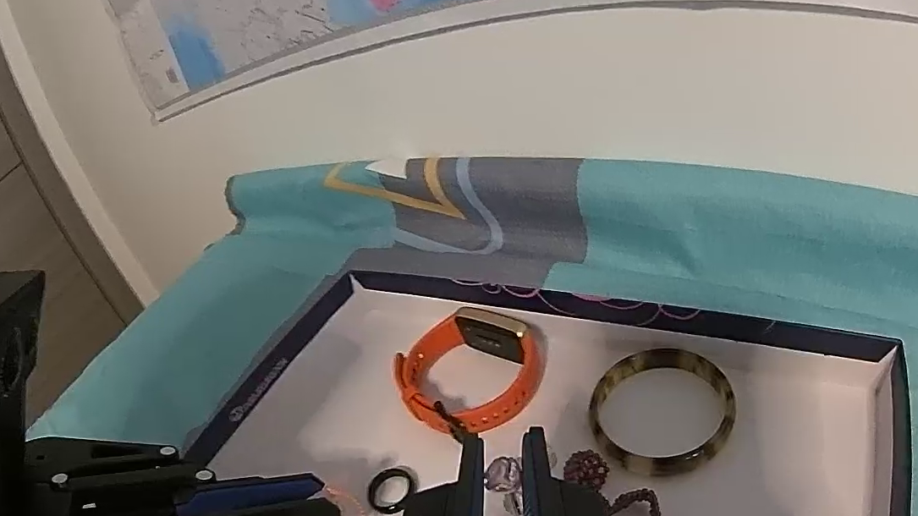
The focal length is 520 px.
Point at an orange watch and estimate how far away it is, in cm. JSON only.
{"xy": [479, 328], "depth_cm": 25.4}
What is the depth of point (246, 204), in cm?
52.0
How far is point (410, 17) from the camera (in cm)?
30.0
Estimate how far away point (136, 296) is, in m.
1.224
